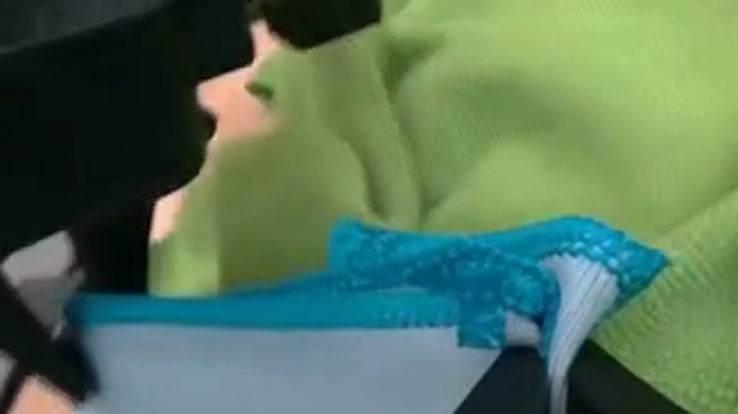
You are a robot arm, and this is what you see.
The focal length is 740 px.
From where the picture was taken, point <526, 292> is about 4.3 in away.
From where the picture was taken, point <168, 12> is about 3.7 in away.
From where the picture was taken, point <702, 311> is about 4.7 in away.
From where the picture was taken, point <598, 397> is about 3.1 in away.
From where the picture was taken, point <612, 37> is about 7.2 in away.
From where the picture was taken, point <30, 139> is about 3.7 in away.
